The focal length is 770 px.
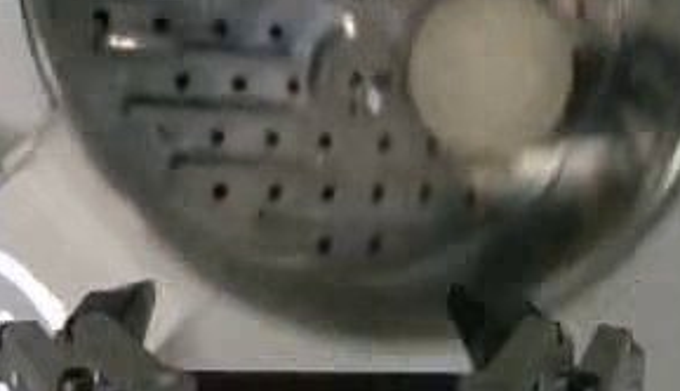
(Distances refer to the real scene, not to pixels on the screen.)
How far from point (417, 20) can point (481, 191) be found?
0.284 feet

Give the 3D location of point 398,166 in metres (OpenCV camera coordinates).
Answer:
(0.026, -0.014, 0.360)

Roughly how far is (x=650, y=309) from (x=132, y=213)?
0.474 metres

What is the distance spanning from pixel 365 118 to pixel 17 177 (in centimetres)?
16.1

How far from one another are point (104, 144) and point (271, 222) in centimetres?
11.8

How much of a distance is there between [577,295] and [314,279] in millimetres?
104

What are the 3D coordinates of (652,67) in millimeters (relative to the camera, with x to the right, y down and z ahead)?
(140, -58, 356)

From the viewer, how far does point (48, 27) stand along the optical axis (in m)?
0.225

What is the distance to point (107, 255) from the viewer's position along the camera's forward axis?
0.259m

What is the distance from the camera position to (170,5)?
1.019 feet

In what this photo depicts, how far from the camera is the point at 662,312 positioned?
61.8cm

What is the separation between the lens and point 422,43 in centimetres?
33.5

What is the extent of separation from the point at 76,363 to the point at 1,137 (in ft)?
1.007

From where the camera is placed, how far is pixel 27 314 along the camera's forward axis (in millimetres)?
437

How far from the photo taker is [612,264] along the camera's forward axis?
317 mm

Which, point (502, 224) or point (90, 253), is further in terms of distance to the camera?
point (502, 224)

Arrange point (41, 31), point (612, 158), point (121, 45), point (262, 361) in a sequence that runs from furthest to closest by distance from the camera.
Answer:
point (262, 361) > point (612, 158) > point (121, 45) > point (41, 31)

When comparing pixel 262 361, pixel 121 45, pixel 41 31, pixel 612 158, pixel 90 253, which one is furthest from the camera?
pixel 262 361

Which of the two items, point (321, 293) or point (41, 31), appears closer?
point (41, 31)

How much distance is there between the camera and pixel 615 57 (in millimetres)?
382

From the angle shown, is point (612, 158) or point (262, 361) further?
point (262, 361)

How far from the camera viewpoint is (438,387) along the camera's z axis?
6.74 inches

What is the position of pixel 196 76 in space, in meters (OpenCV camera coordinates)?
(-0.062, -0.051, 0.321)
